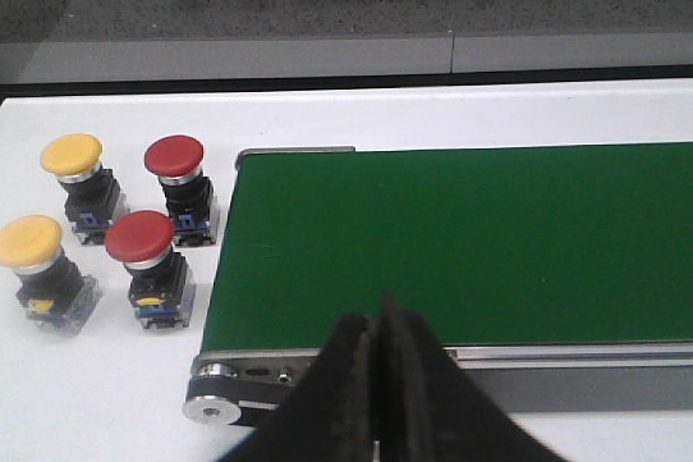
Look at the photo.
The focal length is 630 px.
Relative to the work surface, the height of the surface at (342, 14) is 7.6 cm.
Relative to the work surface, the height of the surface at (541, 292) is 6.9 cm.
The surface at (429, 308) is 6.8 cm above the work surface.
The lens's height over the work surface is 34.2 cm.
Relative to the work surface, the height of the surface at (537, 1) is 8.4 cm.
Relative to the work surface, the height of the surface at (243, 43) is 4.8 cm.
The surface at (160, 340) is 0.0 cm above the work surface.
